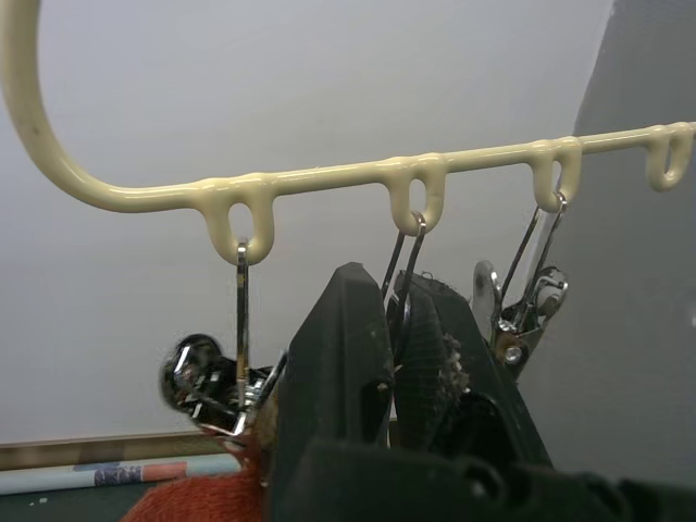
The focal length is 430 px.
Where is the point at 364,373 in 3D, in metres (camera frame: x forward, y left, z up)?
(0.065, -0.002, -0.017)

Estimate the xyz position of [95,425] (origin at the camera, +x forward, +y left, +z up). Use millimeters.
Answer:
(759, 458, -298)

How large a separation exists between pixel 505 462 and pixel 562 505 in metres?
0.01

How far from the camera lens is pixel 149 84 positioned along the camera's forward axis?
53.7 cm

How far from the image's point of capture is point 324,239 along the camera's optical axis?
2.140 ft

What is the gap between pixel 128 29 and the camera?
0.50 meters

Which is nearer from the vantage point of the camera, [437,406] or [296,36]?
[437,406]

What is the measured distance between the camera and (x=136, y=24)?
1.644 feet

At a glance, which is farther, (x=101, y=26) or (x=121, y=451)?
(x=121, y=451)

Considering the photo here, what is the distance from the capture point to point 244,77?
0.55 metres

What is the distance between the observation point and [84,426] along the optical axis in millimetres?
756

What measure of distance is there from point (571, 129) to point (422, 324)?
2.375 feet

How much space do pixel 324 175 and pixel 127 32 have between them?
1.750 ft

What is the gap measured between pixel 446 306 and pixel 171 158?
0.58m

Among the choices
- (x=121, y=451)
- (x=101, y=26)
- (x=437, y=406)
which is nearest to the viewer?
(x=437, y=406)

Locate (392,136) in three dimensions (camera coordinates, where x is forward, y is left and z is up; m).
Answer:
(0.626, -0.062, 0.181)

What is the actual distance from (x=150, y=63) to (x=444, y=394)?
0.59 metres

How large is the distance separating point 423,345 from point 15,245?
0.70 metres

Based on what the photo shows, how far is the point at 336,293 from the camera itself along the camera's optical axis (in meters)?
0.08

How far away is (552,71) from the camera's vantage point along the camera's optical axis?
62.1 cm

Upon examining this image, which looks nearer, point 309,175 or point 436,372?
point 436,372

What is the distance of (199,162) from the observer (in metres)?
0.59

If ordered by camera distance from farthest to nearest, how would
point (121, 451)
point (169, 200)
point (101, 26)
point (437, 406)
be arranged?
point (121, 451)
point (101, 26)
point (169, 200)
point (437, 406)
